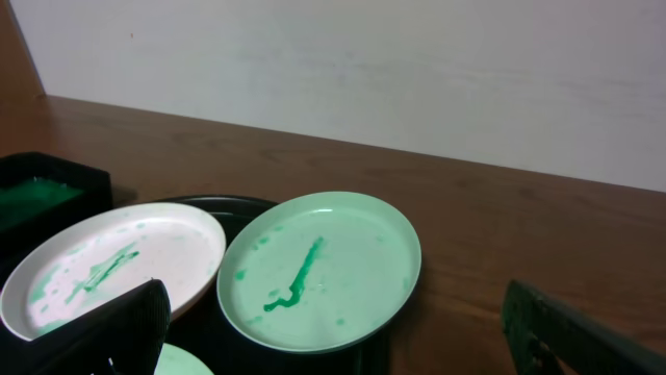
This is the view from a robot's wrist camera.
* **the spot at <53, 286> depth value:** 310 millimeters.
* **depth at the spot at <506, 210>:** 450 millimeters.
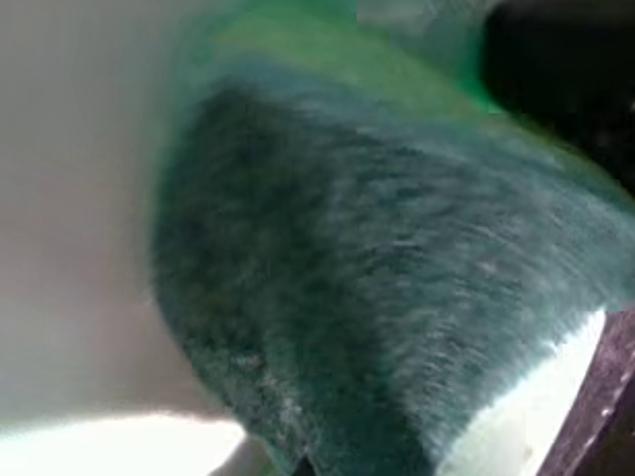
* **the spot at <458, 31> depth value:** 90 millimeters.
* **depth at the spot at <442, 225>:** 78 millimeters.
